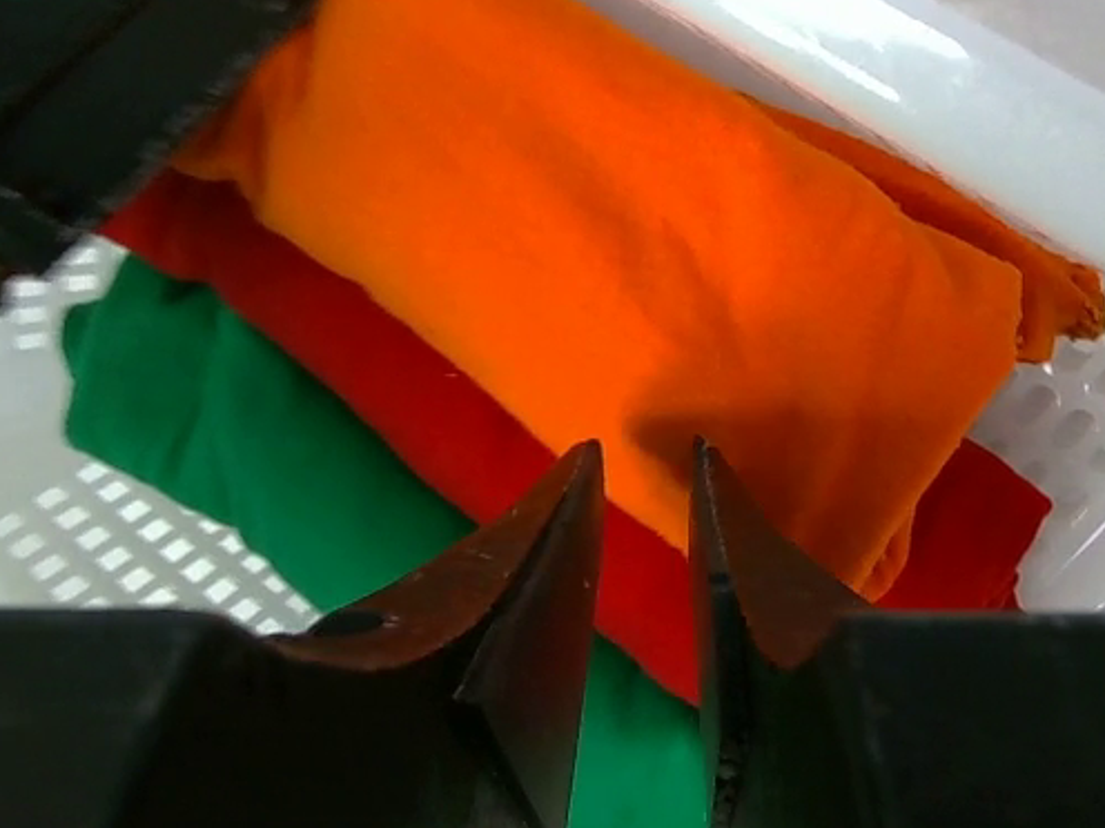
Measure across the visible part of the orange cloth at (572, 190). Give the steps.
Actual span ~ 7.2 cm
Opposite edges: (462, 367), (659, 51)
Apparent span = sqrt((659 - 462)**2 + (367 - 51)**2) = 372 px
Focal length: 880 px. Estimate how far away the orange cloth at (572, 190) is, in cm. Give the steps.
Depth = focal length * actual span / apparent span = 880 * 7.2 / 372 = 17.0 cm
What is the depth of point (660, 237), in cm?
15.4
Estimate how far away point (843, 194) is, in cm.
14.6
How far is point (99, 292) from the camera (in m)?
0.270
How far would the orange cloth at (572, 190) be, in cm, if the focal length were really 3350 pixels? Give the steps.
Depth = focal length * actual span / apparent span = 3350 * 7.2 / 372 = 64.8 cm
